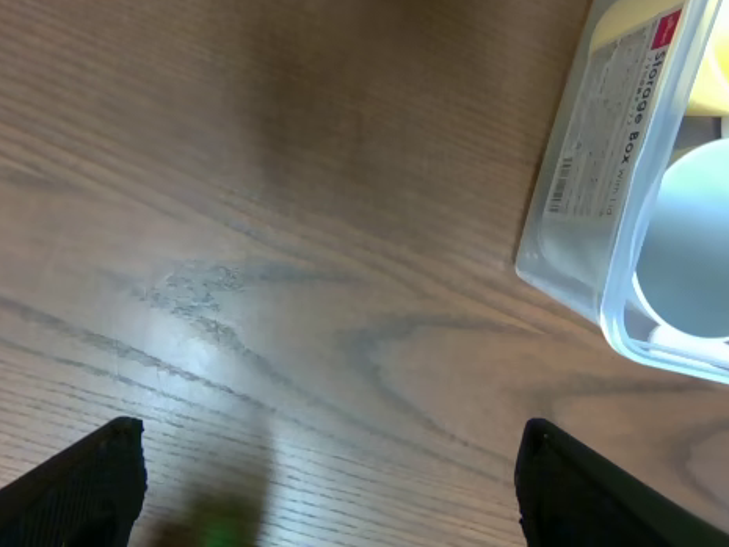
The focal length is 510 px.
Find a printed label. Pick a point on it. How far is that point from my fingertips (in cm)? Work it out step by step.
Where the fingertips would meet: pixel (318, 446), depth ≈ 9.5 cm
Printed label: pixel (610, 118), depth ≈ 20.0 cm
Ahead = object depth − fingertip depth = 20.0 − 9.5 = 10.5 cm
Right of the fingertips ≈ 11.4 cm
Down from the fingertips ≈ -9.2 cm
Total distance = √(ahead² + right² + down²) = √(10.5² + 11.4² + (-9.2)²) = 18.0 cm
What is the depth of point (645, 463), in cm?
30.2
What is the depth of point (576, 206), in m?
0.212
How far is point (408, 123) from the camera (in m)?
0.254
